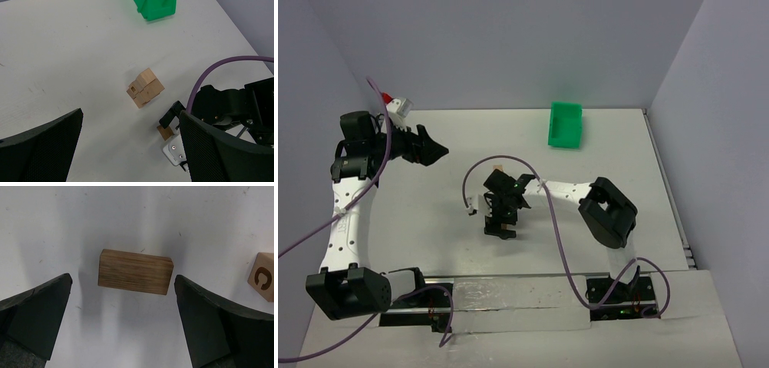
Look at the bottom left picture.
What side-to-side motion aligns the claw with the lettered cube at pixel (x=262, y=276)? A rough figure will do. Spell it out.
eleven centimetres right
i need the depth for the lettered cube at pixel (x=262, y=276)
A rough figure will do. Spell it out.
fourteen centimetres
